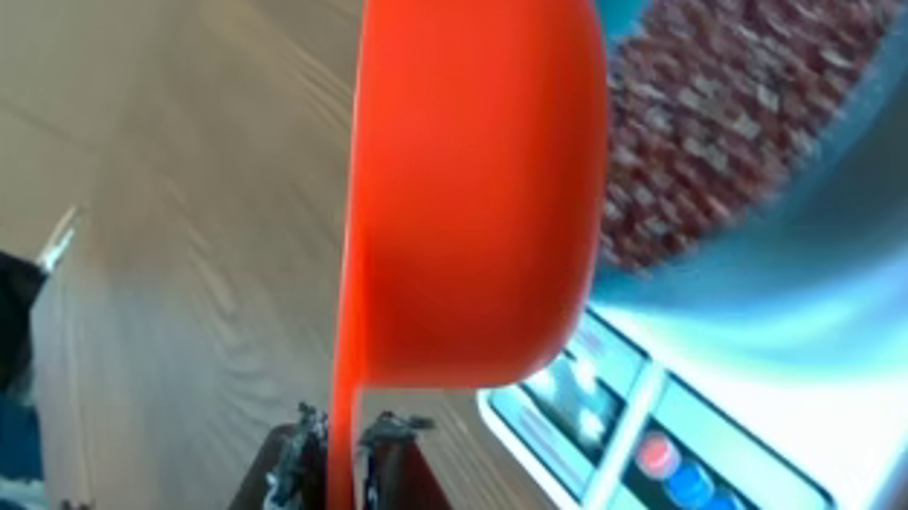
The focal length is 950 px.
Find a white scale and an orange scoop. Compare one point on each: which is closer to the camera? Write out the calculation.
White scale: pixel (732, 433), depth ≈ 26.4 cm
Orange scoop: pixel (480, 79), depth ≈ 10.3 cm
Comparison: 10.3 < 26.4
Closer: orange scoop
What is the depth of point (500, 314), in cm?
10.5
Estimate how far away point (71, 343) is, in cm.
86.8
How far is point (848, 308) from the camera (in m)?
0.236
